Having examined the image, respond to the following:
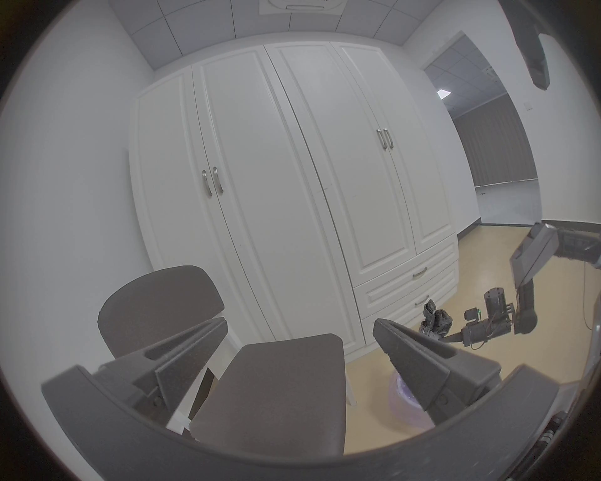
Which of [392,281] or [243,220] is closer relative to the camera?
[243,220]

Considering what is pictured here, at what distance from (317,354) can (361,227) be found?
19.97 inches

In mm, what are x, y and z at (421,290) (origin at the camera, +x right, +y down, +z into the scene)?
(682, 272, 756)

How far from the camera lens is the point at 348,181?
642 millimetres

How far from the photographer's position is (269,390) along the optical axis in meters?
0.31

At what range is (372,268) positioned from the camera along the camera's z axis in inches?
27.31

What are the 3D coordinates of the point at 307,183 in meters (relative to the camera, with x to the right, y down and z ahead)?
(0.032, -0.229, 0.618)

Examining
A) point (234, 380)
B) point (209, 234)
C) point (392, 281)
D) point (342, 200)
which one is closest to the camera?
point (234, 380)

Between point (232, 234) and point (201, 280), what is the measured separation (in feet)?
0.67

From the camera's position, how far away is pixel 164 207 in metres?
0.54

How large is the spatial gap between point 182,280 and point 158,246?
0.936 ft

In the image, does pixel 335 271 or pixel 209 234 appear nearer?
pixel 209 234

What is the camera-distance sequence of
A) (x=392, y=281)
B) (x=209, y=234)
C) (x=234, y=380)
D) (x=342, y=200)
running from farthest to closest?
(x=392, y=281) → (x=342, y=200) → (x=209, y=234) → (x=234, y=380)

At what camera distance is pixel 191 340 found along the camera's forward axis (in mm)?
61

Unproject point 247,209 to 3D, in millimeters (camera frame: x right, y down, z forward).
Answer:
(-198, -122, 592)

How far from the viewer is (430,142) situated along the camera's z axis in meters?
0.69

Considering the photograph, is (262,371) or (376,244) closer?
(262,371)

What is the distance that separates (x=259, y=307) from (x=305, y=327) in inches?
8.94

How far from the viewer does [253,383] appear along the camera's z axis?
0.34m

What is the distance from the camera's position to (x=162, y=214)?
539 mm

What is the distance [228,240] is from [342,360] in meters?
0.55

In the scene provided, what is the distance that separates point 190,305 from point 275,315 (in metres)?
0.35

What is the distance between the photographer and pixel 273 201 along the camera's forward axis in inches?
23.82
